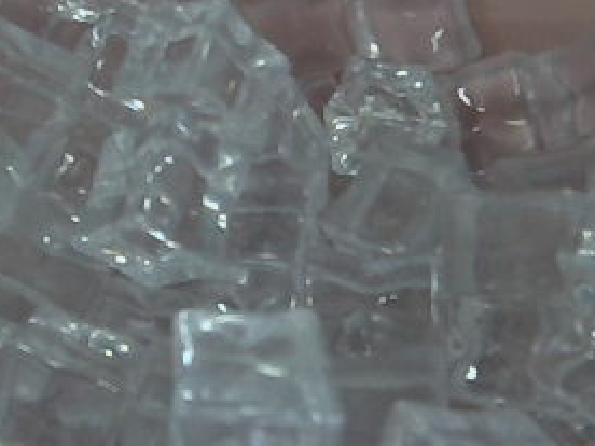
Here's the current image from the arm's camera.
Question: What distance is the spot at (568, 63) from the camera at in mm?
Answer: By my estimate, the spot at (568, 63) is 202mm from the camera.

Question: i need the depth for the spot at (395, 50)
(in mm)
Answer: The camera is separated from the spot at (395, 50) by 212mm.

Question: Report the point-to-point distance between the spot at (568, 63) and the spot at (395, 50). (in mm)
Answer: The 3D distance between the spot at (568, 63) and the spot at (395, 50) comes to 35mm.

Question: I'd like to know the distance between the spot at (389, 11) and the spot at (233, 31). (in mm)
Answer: The direct distance between the spot at (389, 11) and the spot at (233, 31) works out to 39mm.

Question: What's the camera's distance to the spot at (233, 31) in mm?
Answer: From the viewpoint of this photo, the spot at (233, 31) is 194mm away.

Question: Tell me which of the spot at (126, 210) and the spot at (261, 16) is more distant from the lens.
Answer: Of the spot at (126, 210) and the spot at (261, 16), the one with the larger depth is the spot at (261, 16).

